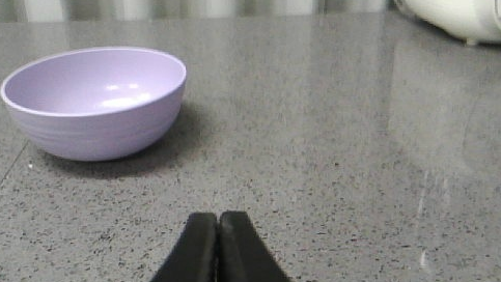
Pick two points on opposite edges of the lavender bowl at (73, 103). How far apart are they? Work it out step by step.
Real size ≈ 11.7 cm
Edges: (5, 103), (181, 103)
Apparent size = 181 - 5 = 176 px
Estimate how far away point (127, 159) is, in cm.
38.4
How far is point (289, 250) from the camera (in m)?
0.290
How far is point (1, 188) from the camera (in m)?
0.356
